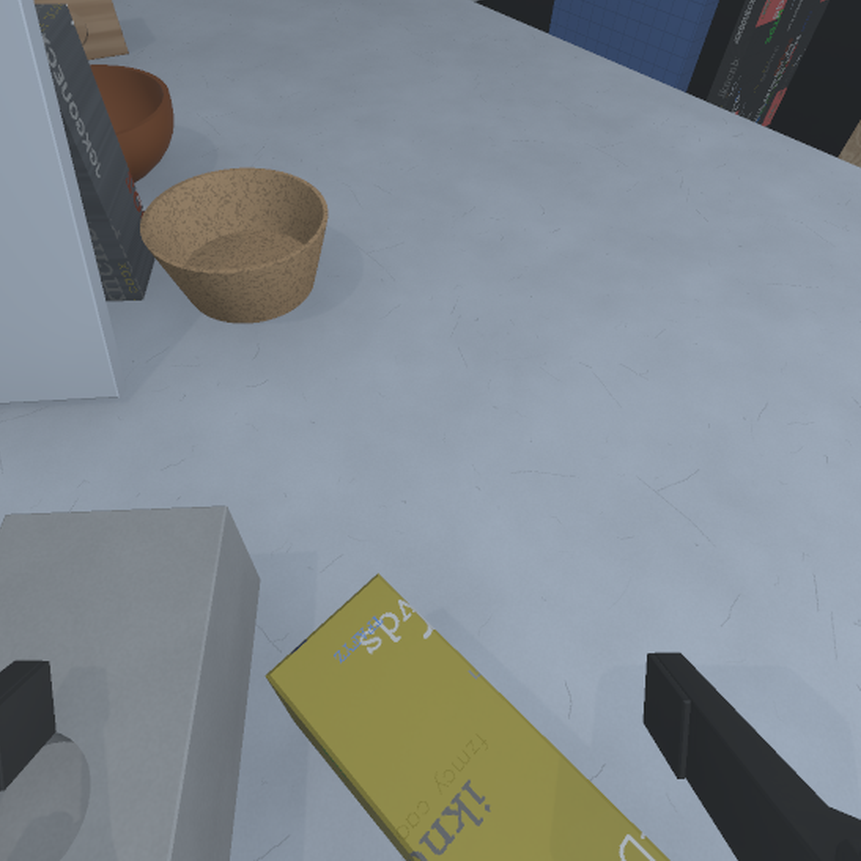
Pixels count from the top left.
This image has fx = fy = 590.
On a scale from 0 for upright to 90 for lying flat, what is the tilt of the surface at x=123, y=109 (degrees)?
~30 degrees.

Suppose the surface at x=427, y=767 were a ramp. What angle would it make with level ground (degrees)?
~0 degrees.

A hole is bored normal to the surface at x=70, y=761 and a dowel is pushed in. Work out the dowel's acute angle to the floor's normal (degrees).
~0 degrees.

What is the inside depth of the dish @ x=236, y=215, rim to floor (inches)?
~1.0 inches.

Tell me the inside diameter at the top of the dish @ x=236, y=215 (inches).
~2.7 inches.

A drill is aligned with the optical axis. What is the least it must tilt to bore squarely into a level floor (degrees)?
~37 degrees.

